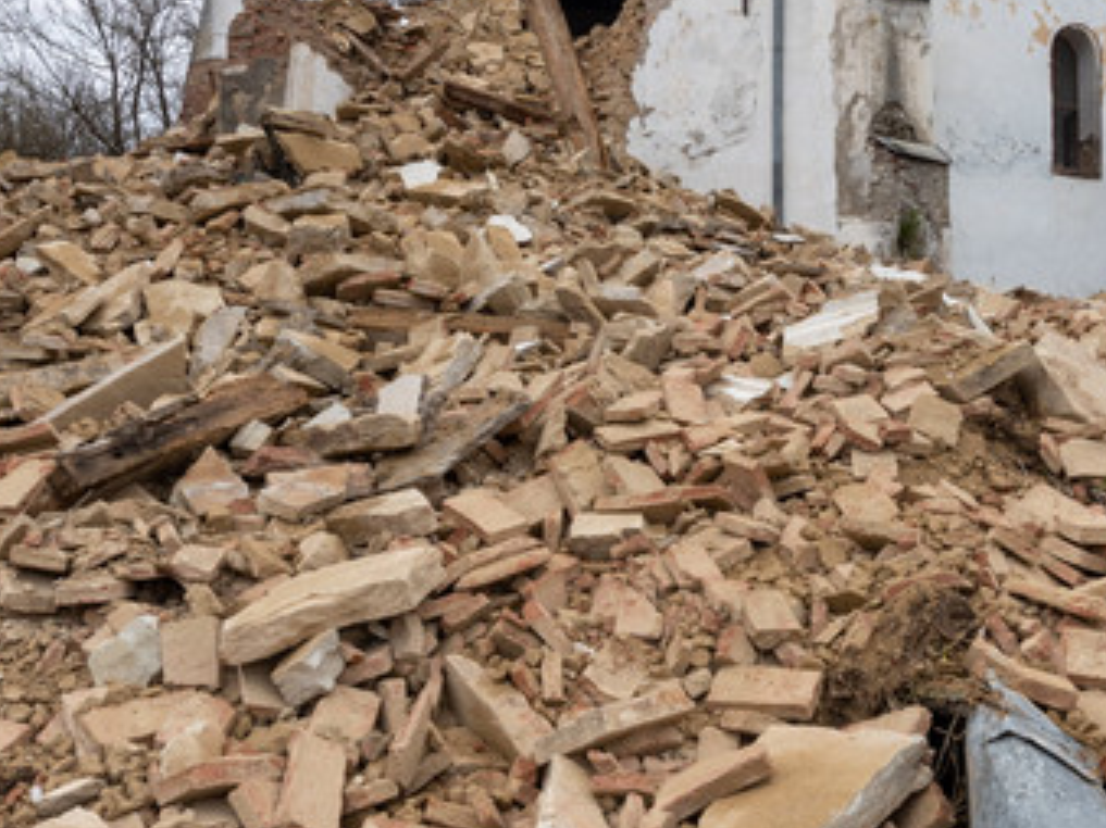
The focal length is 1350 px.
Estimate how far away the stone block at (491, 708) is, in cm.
338.9
